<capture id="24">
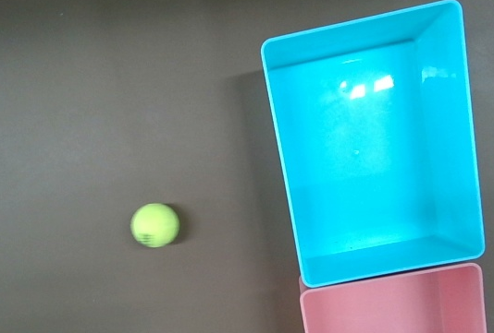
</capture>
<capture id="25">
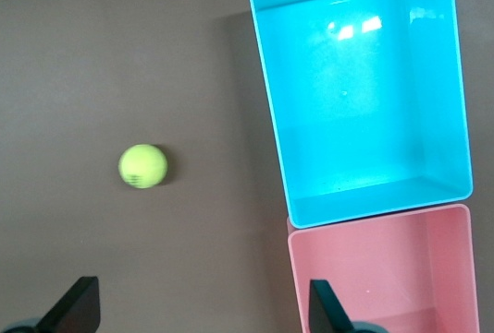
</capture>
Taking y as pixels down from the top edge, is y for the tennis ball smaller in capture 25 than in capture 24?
Yes
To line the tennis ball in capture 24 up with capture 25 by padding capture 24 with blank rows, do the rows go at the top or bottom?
Bottom
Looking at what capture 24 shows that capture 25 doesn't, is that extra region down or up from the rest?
Up
